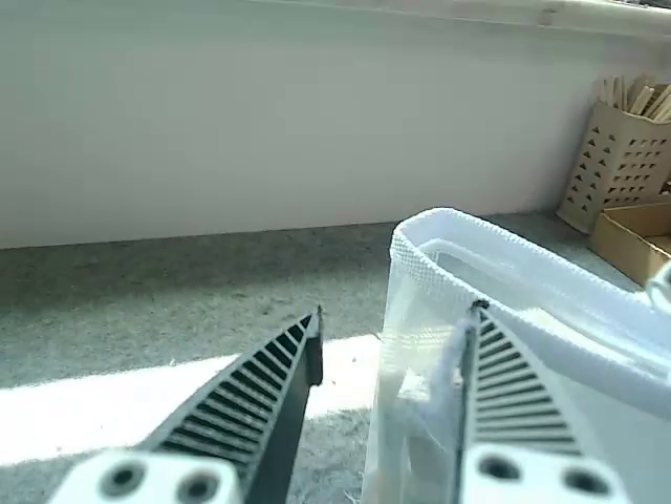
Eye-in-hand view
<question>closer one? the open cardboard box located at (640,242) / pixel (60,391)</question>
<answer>Pretty sure it's pixel (60,391).</answer>
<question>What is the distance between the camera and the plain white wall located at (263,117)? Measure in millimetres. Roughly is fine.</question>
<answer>Looks like 471 mm.</answer>
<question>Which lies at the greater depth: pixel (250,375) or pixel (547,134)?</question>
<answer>That would be pixel (547,134).</answer>
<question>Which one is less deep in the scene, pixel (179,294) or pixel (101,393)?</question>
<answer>I'd say pixel (101,393).</answer>
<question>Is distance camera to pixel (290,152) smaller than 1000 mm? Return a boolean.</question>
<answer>true</answer>
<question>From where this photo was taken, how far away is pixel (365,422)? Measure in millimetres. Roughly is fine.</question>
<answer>The camera is 343 mm from pixel (365,422).</answer>
